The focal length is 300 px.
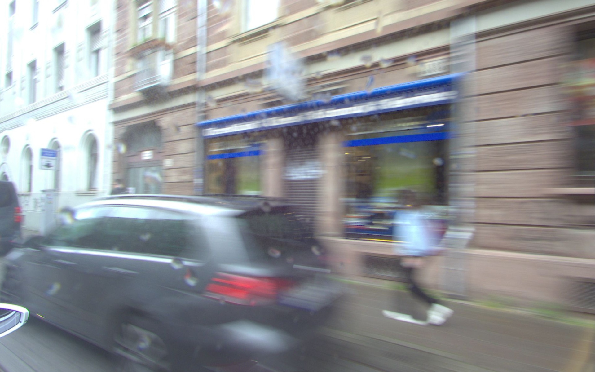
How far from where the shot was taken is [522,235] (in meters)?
3.99

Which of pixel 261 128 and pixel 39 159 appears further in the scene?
pixel 39 159

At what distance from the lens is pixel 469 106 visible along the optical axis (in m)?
4.43

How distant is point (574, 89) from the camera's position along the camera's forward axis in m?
4.03

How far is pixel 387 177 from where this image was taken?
580 centimetres

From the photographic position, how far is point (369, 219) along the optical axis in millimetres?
5784

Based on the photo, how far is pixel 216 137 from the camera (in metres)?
7.41

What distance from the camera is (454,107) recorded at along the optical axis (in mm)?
4649

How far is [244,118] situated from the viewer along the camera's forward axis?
6.69 meters

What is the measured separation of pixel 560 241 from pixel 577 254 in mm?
221

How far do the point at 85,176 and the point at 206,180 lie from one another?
6.78m

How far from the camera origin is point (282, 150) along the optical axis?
254 inches

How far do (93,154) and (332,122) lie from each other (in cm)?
1003

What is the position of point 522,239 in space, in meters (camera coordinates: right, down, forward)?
(2.94, 0.60, 3.98)

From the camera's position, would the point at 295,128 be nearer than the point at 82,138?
Yes

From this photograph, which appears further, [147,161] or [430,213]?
[147,161]

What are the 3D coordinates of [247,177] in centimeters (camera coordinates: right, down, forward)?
(-127, -34, 769)

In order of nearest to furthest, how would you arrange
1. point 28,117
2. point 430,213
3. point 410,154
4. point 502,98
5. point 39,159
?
point 430,213, point 502,98, point 410,154, point 39,159, point 28,117

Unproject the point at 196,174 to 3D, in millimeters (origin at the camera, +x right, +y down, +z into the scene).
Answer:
(-2530, -419, 7569)

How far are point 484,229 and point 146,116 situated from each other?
8666 millimetres

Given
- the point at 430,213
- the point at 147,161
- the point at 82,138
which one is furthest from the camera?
the point at 82,138

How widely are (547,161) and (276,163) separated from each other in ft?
14.5

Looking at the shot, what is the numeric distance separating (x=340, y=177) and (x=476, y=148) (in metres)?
2.21
